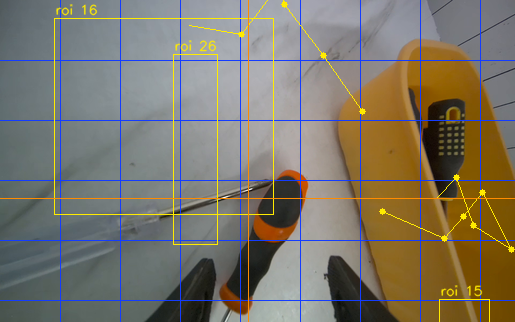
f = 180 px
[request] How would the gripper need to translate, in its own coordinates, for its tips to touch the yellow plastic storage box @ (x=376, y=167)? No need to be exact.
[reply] Right 8 centimetres, up 3 centimetres, forward 5 centimetres
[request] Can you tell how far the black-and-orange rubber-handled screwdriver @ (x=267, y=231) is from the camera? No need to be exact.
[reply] 10 centimetres
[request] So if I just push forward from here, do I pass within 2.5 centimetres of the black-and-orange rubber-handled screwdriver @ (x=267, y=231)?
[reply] Yep
